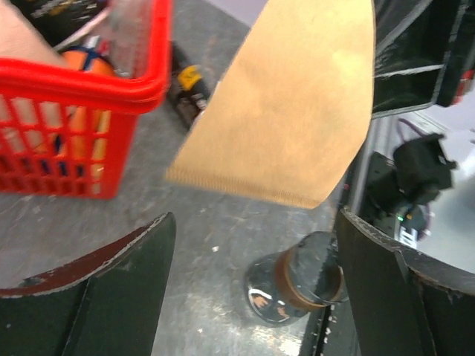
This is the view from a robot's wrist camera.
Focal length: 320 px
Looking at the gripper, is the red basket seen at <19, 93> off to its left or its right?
I'd say left.
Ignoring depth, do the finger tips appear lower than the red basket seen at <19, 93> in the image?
Yes.
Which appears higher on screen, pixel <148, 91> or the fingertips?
Pixel <148, 91> is higher in the picture.
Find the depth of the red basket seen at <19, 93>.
Close to 7.2 in.
